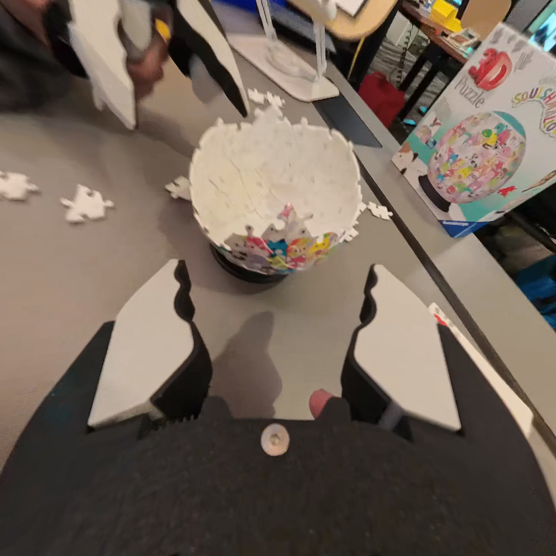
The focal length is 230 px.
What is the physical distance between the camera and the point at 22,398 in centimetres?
13.3

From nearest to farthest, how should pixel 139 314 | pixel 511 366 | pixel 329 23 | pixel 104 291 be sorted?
pixel 139 314 < pixel 104 291 < pixel 511 366 < pixel 329 23

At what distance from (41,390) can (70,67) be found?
240 millimetres

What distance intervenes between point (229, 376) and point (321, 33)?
55.4 cm

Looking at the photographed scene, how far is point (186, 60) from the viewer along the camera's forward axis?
0.701 ft

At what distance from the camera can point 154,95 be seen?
12.17 inches

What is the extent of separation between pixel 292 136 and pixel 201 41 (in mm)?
102

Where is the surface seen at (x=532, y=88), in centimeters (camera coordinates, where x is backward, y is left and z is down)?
(-27.7, -30.2, -22.5)

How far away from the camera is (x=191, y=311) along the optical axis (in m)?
0.103

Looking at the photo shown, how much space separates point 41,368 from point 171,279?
117 millimetres

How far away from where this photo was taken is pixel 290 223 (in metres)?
0.133

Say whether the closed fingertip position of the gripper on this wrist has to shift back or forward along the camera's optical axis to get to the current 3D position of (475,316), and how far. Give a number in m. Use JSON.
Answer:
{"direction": "forward", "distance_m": 0.159}

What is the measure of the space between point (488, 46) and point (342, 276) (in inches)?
14.27

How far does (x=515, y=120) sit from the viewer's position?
294mm

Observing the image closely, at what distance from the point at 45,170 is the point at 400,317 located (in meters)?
0.298

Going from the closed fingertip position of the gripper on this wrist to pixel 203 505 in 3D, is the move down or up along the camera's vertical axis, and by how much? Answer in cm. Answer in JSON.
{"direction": "down", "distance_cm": 5.0}

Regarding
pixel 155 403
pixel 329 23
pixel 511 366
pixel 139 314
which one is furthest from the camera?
pixel 329 23

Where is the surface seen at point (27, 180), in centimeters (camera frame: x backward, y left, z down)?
(-19.4, 20.9, -8.1)

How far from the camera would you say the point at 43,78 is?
0.789ft

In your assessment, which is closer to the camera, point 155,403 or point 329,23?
point 155,403

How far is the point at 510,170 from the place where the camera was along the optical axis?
306mm

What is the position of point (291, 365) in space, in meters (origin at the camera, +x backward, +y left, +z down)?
(-0.193, -0.011, 0.072)

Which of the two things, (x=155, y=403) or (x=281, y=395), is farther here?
(x=281, y=395)

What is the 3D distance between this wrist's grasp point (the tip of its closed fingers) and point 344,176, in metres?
0.105

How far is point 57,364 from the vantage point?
14.5 centimetres

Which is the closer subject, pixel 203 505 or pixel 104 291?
pixel 203 505

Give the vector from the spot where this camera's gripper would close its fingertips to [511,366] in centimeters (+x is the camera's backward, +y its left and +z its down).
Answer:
(-13.5, -27.9, 11.6)
